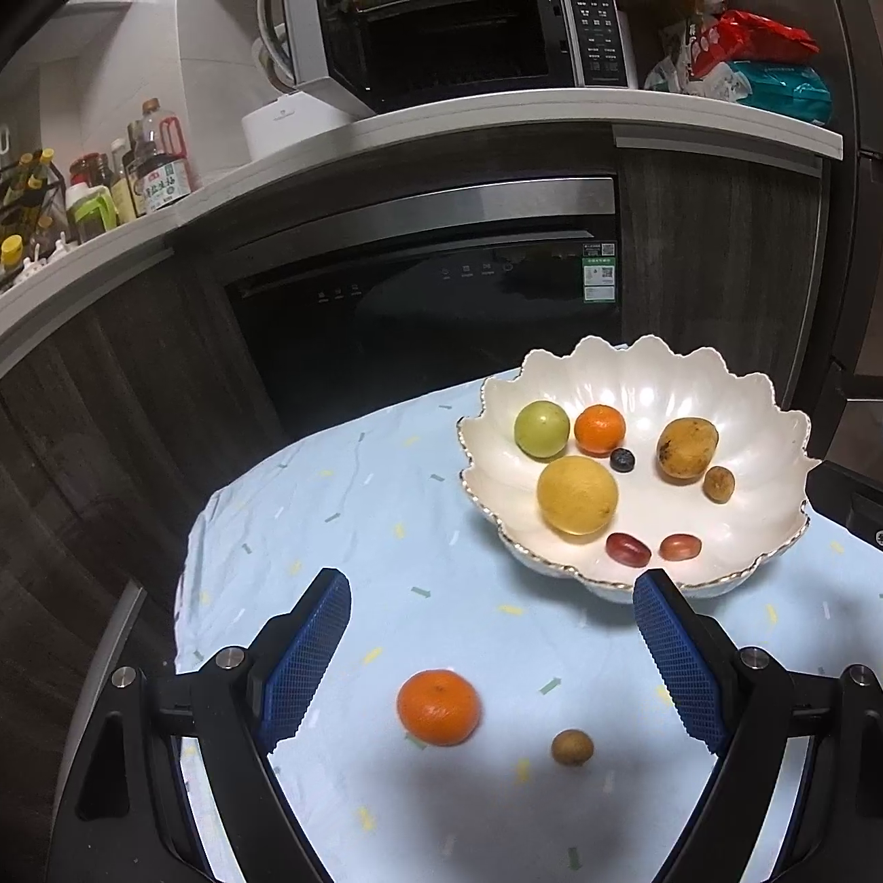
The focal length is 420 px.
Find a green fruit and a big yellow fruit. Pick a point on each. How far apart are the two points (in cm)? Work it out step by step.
Green fruit: at (543, 427), depth ≈ 34.4 cm
Big yellow fruit: at (577, 492), depth ≈ 27.3 cm
Offset across the image ≈ 5.0 cm
Depth offset = 34.4 - 27.3 = 7.1 cm
Total distance = √(offset across the image² + depth offset²) = √(5.0² + 7.1²) = 8.7 cm
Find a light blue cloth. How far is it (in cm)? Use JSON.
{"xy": [366, 498], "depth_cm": 36.9}
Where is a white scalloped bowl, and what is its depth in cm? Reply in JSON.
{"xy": [653, 384], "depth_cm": 39.0}
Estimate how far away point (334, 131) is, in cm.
35.5
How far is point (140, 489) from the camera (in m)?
0.413
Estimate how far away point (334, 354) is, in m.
0.610
